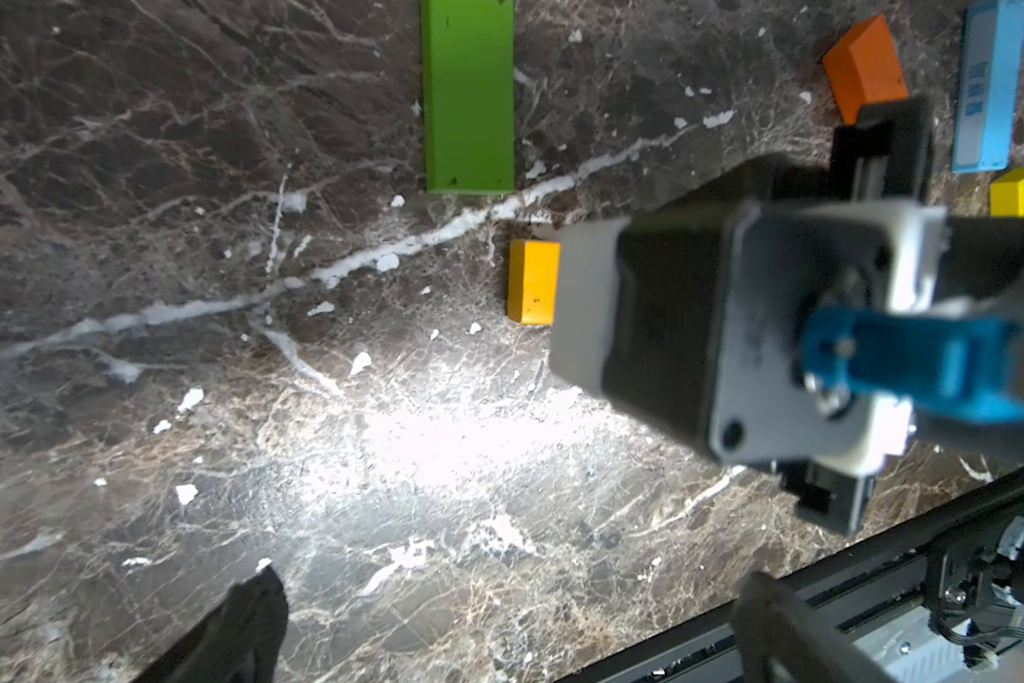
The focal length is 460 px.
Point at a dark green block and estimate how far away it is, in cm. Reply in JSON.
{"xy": [464, 15], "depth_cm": 15.3}
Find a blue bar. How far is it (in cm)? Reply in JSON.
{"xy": [998, 18], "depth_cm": 25.4}
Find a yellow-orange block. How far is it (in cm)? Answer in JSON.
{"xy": [533, 263], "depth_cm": 17.4}
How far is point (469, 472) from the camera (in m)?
0.192
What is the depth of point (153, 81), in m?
0.136
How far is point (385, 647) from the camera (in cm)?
19.0
